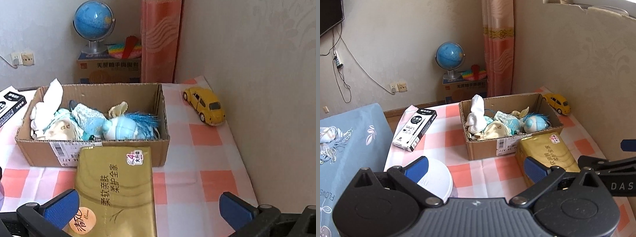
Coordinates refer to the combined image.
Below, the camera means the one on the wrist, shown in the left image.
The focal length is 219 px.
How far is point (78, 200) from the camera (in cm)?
12.4
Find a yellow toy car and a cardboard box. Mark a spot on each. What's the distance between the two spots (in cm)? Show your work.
Yellow toy car: at (204, 106), depth ≈ 40.9 cm
Cardboard box: at (40, 150), depth ≈ 29.0 cm
Gap across the image ≈ 27.7 cm
Depth gap = 40.9 - 29.0 = 11.9 cm
Total distance = √(gap across the image² + depth gap²) = √(27.7² + 11.9²) = 30.1 cm
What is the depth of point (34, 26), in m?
1.03
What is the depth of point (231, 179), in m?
0.32
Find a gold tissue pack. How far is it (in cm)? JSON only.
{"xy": [116, 193], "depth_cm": 23.5}
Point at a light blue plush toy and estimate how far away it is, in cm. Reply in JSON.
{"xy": [121, 127], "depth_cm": 32.8}
